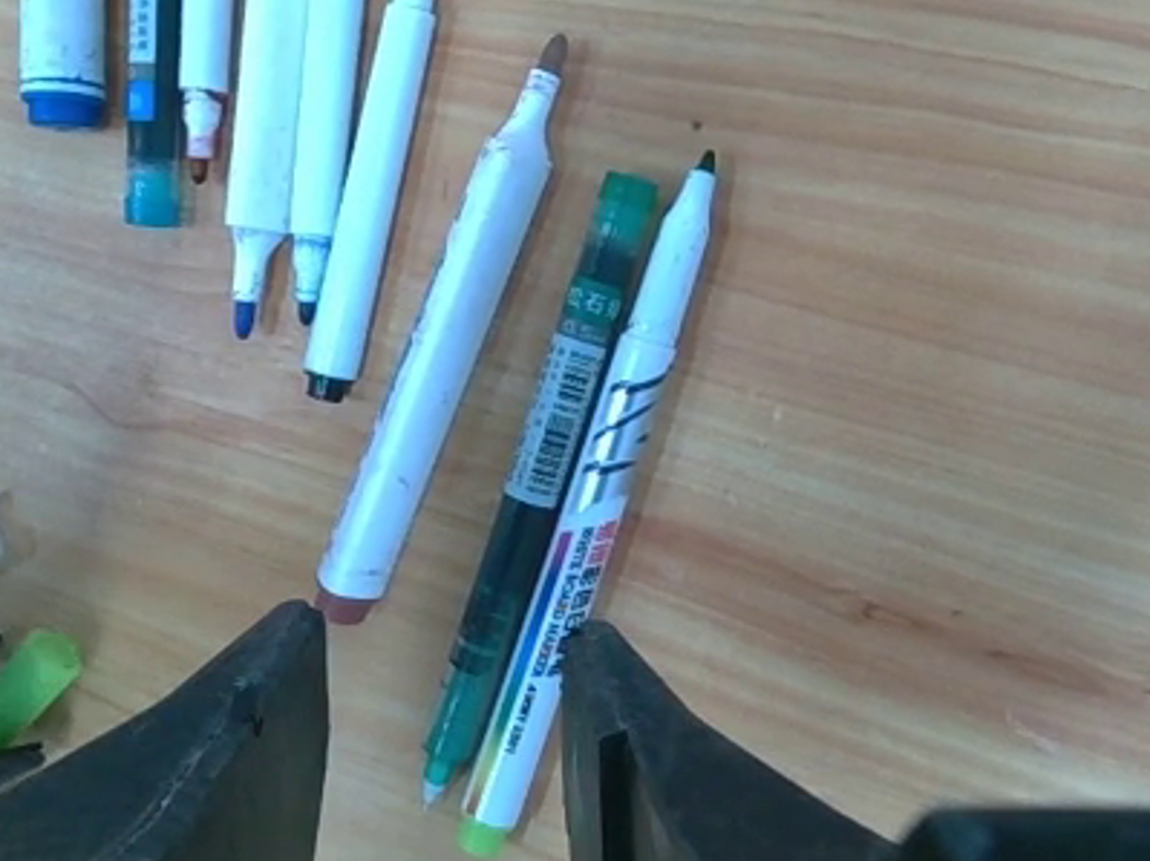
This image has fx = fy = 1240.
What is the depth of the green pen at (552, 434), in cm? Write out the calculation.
Physical size ≈ 11.9 cm
Edges: (434, 800), (636, 176)
Apparent size = √((636 - 434)² + (800 - 176)²) = 656 px
Depth = focal length · physical size / apparent size = 1240 · 11.9 / 656 = 22.5 cm
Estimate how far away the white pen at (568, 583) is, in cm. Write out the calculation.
Physical size ≈ 13.1 cm
Edges: (478, 853), (712, 157)
Apparent size = √((712 - 478)² + (853 - 157)²) = 734 px
Depth = focal length · physical size / apparent size = 1240 · 13.1 / 734 = 22.1 cm
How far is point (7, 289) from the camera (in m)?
0.25
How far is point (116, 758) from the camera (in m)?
0.10
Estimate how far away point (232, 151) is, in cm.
22.5
